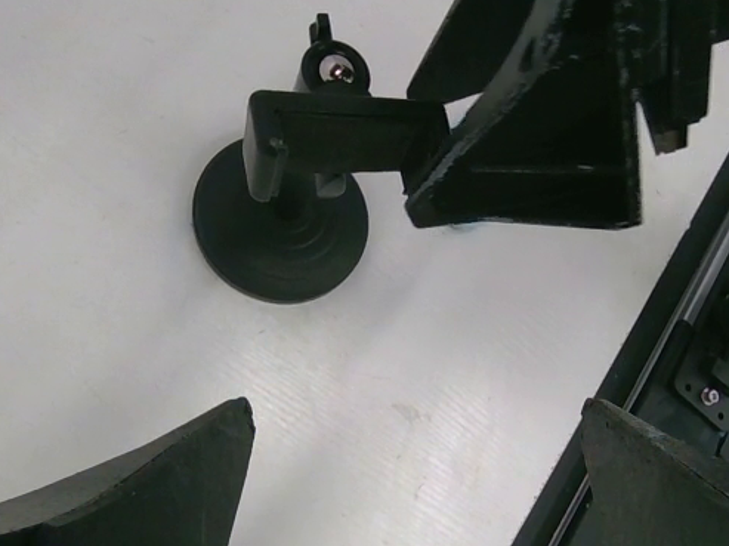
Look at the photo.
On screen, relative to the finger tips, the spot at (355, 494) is lower.
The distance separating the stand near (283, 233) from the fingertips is 24.9 centimetres.
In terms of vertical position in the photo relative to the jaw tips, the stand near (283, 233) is further up.
